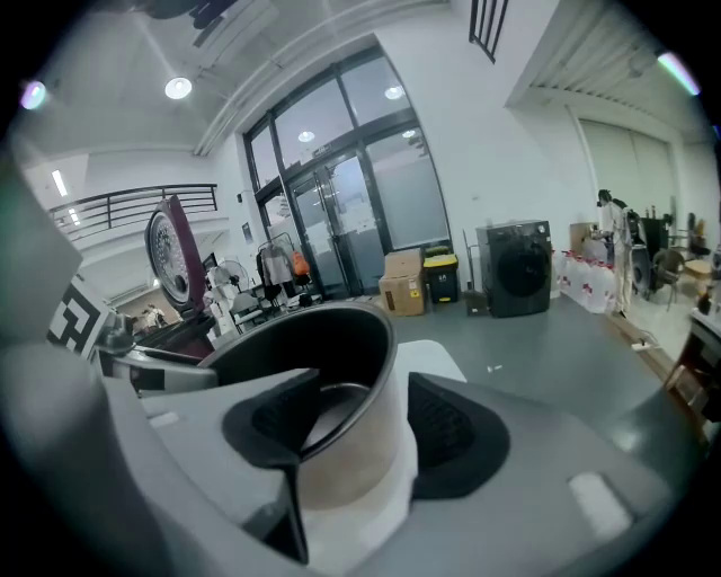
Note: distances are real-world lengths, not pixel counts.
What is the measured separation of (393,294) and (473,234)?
1264mm

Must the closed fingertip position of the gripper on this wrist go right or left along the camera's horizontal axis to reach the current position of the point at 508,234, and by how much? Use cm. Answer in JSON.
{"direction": "right", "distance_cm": 120.9}

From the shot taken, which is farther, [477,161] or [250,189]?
[250,189]

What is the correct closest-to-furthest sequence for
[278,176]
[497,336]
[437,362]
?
[437,362] → [497,336] → [278,176]

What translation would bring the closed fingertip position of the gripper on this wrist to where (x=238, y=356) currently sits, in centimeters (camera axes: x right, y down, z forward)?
(-12.4, 1.7, 4.2)

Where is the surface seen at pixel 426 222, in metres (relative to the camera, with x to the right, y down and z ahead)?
(0.910, -0.982, 2.289)

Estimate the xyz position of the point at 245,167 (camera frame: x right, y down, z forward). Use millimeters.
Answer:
(-2602, -2704, 2806)

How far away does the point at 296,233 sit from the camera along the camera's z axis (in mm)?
3040

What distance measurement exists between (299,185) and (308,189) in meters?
0.23

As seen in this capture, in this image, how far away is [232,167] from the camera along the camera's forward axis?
273.4 cm

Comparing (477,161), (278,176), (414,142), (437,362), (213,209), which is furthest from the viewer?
(213,209)

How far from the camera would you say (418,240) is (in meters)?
2.43

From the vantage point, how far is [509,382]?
798 mm

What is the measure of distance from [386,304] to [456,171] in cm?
184.5

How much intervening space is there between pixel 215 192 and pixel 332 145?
11.146ft

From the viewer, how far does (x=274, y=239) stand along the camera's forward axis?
116.96 inches

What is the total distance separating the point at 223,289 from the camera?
359.3 centimetres

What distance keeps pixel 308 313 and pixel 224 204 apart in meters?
4.91

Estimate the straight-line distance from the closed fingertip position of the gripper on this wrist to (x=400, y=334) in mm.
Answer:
1651

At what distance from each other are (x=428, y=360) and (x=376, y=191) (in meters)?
2.62

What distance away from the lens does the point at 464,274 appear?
6.792ft

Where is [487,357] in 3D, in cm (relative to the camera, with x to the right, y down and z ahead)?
(91.6, 50.0, 105.0)

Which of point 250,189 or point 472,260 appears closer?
point 472,260

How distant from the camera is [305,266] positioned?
2.86 m

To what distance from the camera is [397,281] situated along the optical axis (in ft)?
6.11

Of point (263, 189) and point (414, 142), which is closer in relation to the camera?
point (414, 142)

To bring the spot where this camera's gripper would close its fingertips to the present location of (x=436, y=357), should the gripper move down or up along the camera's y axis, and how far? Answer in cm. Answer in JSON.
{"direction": "down", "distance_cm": 7.2}
